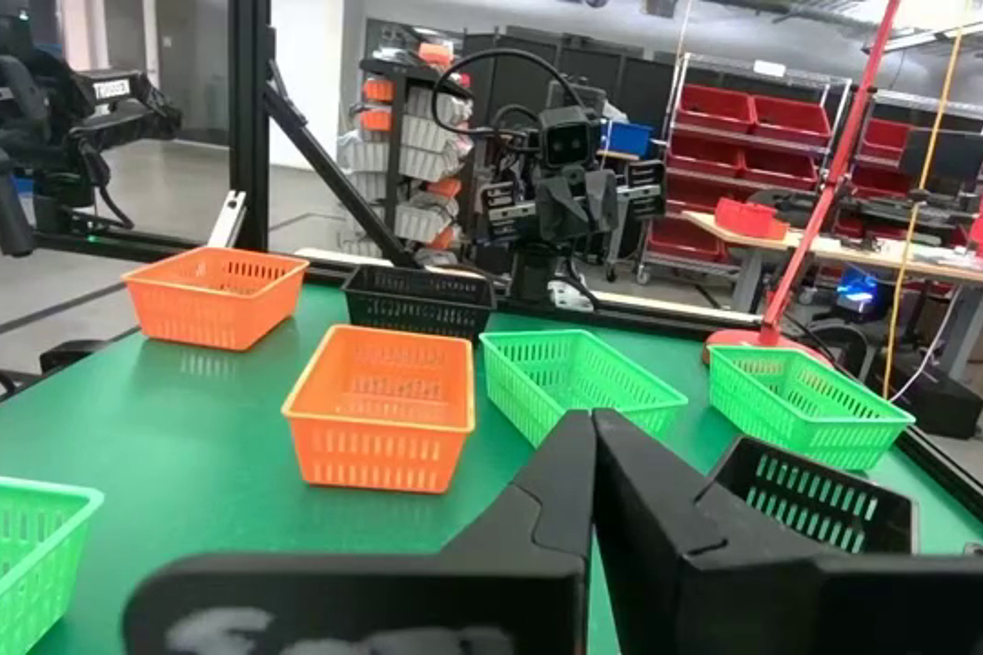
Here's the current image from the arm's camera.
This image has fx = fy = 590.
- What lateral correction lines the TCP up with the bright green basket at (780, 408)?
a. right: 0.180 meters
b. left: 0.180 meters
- a.
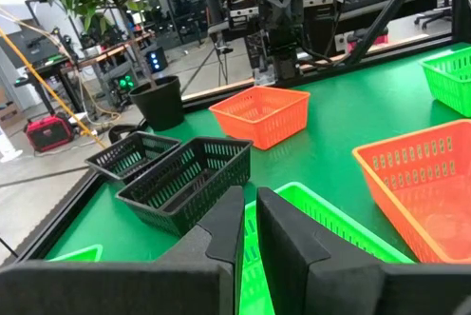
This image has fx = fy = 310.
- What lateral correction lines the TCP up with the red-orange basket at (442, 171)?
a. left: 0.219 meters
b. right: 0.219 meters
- b.
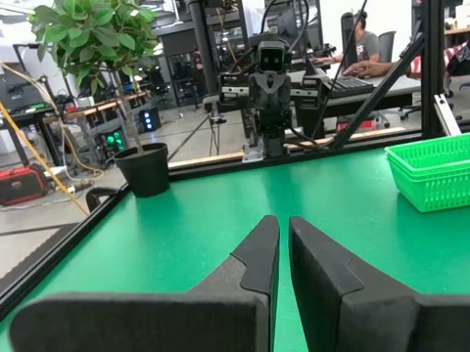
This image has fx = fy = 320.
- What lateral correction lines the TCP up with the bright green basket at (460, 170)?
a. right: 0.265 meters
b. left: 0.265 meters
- a.
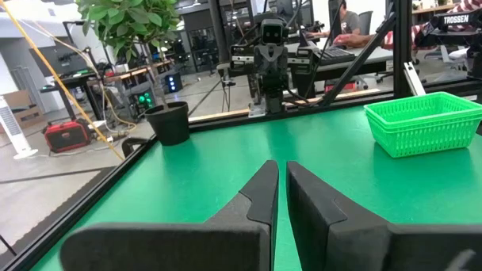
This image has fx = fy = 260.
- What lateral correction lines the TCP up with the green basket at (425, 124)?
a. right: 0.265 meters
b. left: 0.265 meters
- a.
